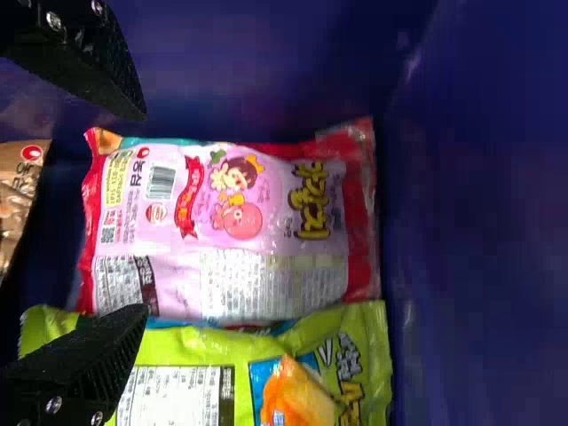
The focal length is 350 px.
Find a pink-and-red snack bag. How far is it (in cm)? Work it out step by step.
Pixel: (219, 231)
Opposite edges: (86, 228), (373, 218)
Apparent size = sqrt((373 - 86)^2 + (228 - 218)^2) = 287 px
Real size ≈ 21.6 cm
Depth = focal length * real size / apparent size = 350 * 21.6 / 287 = 26.3 cm
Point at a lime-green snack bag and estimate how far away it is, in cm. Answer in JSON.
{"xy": [196, 374], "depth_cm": 20.4}
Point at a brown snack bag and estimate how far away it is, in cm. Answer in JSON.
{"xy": [22, 157], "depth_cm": 28.5}
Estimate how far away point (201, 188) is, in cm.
25.4
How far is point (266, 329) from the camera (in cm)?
24.3
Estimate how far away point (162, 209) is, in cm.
24.7
